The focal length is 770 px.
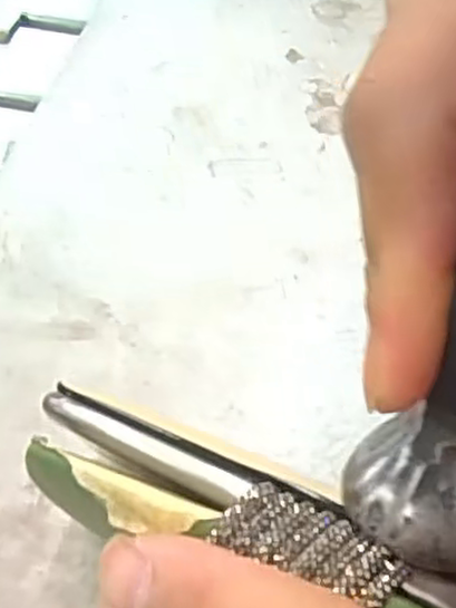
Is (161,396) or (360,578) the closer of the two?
(360,578)

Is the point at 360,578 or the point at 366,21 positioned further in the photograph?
the point at 366,21

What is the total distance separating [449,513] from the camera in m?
0.133

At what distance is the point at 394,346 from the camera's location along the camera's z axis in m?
0.123

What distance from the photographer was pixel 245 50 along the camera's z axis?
0.330m

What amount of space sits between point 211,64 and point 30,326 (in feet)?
0.463

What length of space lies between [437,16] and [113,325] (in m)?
0.169

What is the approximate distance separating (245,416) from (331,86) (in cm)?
15.1

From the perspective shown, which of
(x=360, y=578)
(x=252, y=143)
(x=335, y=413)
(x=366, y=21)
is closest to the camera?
(x=360, y=578)

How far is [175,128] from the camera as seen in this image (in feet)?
1.003

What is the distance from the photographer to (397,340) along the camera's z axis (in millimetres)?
123

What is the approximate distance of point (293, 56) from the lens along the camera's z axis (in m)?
0.328

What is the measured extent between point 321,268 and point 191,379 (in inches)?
2.36

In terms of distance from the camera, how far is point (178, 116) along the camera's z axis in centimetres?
31.0

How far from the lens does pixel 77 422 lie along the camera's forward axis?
6.67 inches

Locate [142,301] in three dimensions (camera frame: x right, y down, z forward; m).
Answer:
(-0.028, -0.002, 0.262)

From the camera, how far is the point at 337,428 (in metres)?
0.239

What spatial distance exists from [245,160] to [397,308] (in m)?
0.185

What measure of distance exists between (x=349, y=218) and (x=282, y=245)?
2.8 cm

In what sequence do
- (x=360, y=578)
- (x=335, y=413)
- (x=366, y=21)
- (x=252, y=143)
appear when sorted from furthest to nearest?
(x=366, y=21), (x=252, y=143), (x=335, y=413), (x=360, y=578)

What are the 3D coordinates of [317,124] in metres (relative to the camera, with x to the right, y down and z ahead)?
(0.036, -0.073, 0.304)

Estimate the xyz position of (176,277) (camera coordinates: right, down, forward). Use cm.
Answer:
(-1.7, -1.0, 26.8)
